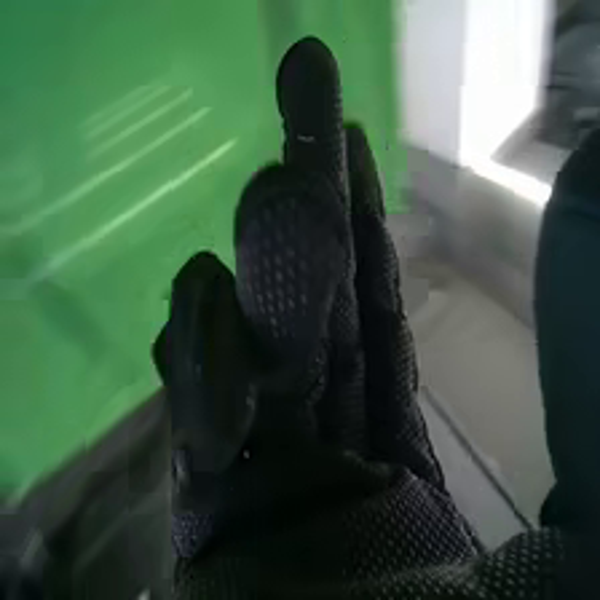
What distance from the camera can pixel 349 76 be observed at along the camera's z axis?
52.23 inches
